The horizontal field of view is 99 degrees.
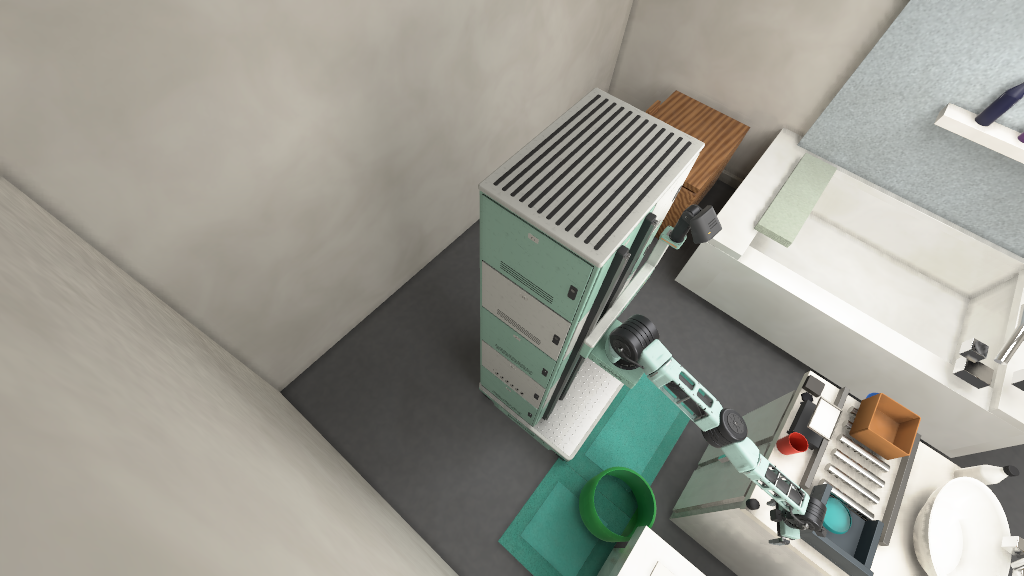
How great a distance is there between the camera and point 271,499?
66.6 centimetres

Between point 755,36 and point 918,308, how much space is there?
6.691ft

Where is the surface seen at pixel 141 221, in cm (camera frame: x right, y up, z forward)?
(-116.2, 20.9, 137.8)

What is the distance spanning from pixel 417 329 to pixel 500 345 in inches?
44.23

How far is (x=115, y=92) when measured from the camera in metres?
1.14

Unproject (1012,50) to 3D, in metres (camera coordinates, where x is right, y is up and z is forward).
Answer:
(2.382, 1.130, 2.090)

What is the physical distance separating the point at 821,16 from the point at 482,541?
3469 mm

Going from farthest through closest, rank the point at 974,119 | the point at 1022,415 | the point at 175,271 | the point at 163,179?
the point at 974,119 > the point at 1022,415 > the point at 175,271 > the point at 163,179

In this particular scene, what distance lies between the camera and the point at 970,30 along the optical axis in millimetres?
2135

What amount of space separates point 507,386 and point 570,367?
0.52m

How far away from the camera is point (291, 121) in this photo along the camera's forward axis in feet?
5.20

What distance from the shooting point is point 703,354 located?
110.55 inches

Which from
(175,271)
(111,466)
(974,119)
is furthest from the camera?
(974,119)

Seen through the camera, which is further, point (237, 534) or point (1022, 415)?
point (1022, 415)

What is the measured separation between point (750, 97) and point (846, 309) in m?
1.62

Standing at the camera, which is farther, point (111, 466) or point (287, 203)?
point (287, 203)

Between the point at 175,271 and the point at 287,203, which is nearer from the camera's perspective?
the point at 175,271

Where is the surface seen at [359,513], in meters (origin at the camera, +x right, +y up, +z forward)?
(-0.430, -0.636, 1.239)

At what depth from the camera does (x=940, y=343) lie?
2.70 m

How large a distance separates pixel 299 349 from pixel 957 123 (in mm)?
3699

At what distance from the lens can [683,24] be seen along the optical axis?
305.8 centimetres

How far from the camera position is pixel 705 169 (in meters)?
2.86

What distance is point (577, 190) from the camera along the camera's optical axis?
112.6 cm
